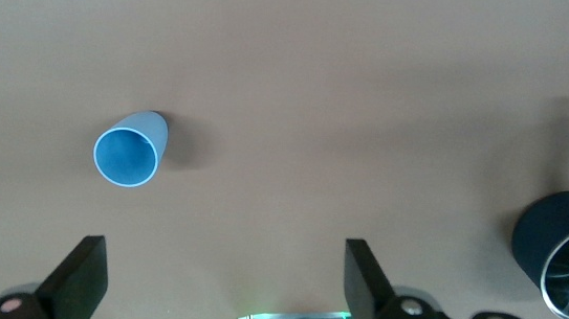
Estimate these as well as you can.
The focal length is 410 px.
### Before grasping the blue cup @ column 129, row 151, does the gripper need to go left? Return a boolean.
true

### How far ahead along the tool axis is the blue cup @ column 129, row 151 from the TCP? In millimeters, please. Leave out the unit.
386

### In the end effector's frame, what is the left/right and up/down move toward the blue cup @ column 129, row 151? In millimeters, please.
left by 158 and down by 54

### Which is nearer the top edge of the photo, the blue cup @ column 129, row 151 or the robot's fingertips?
the blue cup @ column 129, row 151

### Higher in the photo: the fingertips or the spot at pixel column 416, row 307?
the fingertips

